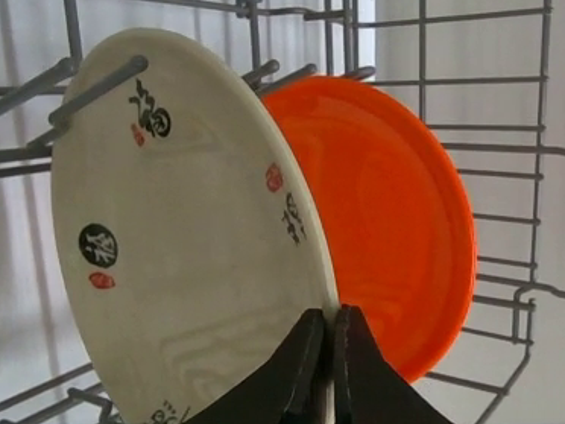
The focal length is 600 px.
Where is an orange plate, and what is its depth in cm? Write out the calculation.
Position in the image: (385, 183)
Edge pixels: (338, 77), (444, 353)
Apparent span = √((444 - 338)² + (353 - 77)²) = 296 px
Actual span ≈ 12.4 cm
Depth = focal length · actual span / apparent span = 600 · 12.4 / 296 = 25.1 cm
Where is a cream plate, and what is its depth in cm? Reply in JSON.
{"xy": [192, 246], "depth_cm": 17.5}
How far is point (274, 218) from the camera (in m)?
0.15
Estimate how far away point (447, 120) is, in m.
0.51
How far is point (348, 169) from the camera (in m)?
0.27
